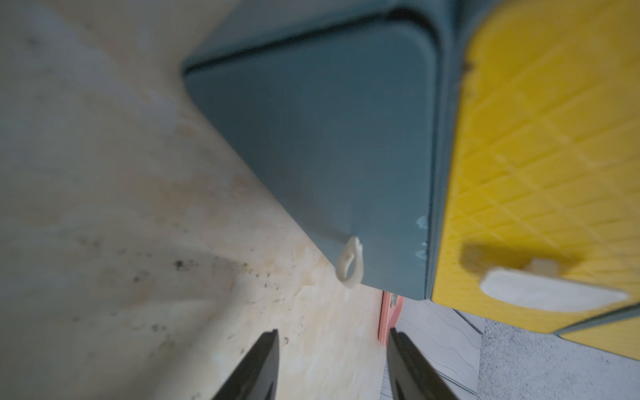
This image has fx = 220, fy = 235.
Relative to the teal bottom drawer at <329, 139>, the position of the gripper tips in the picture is lower.
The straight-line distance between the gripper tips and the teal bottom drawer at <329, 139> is 7.6 centimetres.
